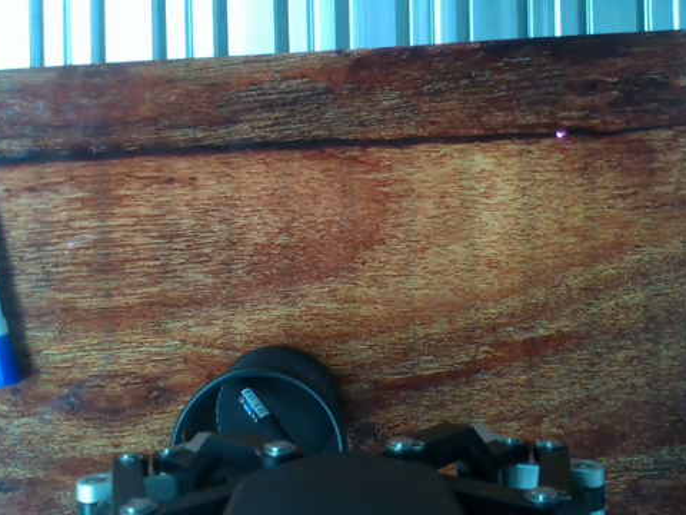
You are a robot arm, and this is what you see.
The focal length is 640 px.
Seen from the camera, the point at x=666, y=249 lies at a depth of 42 centimeters.
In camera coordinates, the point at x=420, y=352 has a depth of 42 centimeters.
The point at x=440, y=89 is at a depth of 42 centimeters.
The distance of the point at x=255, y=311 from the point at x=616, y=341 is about 24 centimeters.
